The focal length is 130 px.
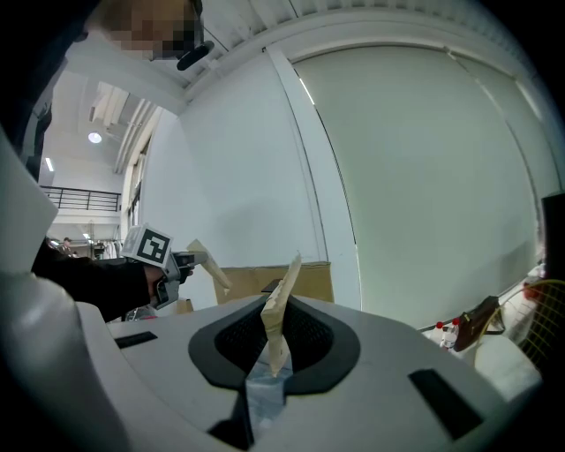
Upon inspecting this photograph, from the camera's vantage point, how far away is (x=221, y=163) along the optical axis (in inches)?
27.04

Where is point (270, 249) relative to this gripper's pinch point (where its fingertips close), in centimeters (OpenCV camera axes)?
(-3.9, 4.0, 44.3)

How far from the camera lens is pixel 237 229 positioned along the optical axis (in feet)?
2.040

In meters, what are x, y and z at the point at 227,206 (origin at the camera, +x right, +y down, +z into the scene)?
(-0.279, -0.109, 0.653)

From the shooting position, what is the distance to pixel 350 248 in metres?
0.406

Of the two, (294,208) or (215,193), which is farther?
(215,193)

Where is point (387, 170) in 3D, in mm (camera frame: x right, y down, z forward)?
(414, -221, 419)

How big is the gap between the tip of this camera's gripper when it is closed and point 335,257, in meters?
0.372

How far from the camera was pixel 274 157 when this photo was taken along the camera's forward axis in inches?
22.04

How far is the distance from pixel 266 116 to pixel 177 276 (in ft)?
2.584

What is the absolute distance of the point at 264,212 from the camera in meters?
0.567

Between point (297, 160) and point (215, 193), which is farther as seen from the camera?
point (215, 193)

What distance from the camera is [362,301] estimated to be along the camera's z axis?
38.2 cm

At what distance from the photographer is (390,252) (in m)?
0.416

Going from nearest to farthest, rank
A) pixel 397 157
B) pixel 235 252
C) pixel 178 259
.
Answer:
pixel 178 259 < pixel 397 157 < pixel 235 252

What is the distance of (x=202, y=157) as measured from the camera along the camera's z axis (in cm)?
76.6

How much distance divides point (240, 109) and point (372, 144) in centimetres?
77.9

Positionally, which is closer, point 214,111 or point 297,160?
point 297,160

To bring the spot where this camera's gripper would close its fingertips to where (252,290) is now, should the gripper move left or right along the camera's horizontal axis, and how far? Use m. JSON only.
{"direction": "left", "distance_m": 0.118}

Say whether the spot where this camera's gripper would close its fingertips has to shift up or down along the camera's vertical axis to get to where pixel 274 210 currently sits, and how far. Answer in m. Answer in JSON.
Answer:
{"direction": "up", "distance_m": 0.123}

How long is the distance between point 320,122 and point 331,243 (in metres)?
0.488

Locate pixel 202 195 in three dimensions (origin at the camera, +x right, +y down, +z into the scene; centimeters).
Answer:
(-48.6, -19.6, 74.0)

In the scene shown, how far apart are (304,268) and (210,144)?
93.6 cm

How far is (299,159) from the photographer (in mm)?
514

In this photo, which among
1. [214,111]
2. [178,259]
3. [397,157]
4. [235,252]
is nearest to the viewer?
[178,259]

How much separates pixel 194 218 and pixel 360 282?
93.3cm

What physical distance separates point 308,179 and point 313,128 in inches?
8.89
